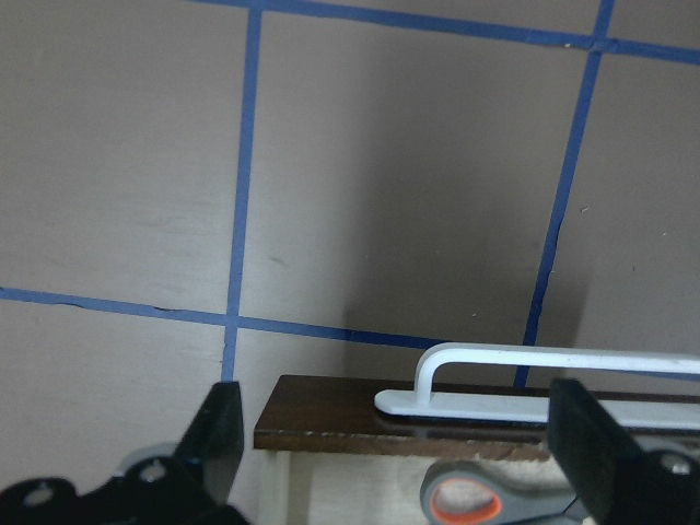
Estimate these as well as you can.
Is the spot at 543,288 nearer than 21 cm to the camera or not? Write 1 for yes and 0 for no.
0
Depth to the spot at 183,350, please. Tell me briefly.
Roughly 42.1 cm from the viewpoint.
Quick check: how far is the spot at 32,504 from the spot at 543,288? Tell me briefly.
Approximately 37.3 cm.
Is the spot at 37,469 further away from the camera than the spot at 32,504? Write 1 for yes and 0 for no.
1
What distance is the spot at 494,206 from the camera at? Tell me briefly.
38.9 cm or so.
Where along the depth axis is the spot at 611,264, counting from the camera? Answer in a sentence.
The depth is 39.7 cm.
